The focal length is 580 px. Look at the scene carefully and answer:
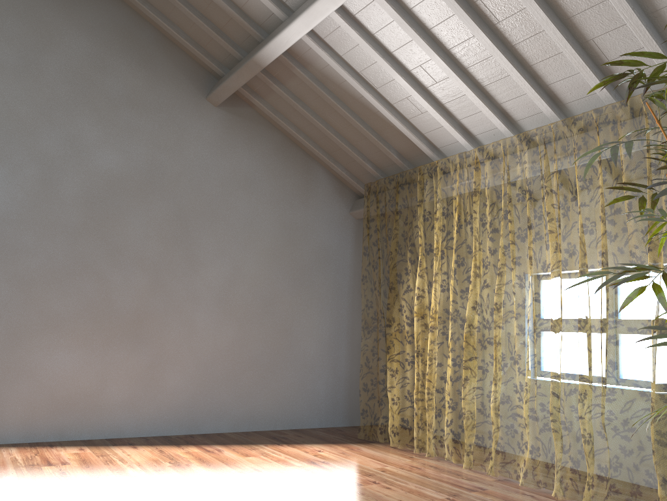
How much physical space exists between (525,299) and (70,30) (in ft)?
32.3

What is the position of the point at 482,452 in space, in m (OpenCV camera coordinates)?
(3.34, 4.52, 12.94)

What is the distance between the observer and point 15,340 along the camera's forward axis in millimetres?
4676

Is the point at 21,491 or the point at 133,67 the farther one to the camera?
the point at 133,67

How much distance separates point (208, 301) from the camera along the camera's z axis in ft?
18.3

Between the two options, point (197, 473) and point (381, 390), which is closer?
point (197, 473)

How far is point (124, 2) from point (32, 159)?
1.75 m

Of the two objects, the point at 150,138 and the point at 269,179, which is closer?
the point at 150,138

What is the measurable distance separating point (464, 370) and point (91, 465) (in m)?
18.5

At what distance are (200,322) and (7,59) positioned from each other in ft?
9.19

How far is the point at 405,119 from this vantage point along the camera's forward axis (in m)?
5.11

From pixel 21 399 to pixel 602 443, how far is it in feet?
32.4

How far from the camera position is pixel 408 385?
49.5ft

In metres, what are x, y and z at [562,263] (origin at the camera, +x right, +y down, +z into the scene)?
(4.87, 0.27, 12.28)

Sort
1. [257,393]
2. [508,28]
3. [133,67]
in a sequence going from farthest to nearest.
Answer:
1. [257,393]
2. [133,67]
3. [508,28]

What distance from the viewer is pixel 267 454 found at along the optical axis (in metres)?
4.66

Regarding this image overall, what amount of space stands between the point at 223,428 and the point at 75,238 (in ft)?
7.32

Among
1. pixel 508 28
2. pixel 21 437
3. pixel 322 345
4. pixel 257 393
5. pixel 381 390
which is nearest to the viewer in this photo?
pixel 508 28

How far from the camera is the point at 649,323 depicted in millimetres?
9663

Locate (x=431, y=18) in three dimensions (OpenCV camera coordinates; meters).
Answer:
(0.68, -1.62, 4.03)

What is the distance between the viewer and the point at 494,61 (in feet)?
13.5

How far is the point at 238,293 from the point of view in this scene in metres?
5.77

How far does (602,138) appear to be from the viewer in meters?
11.3
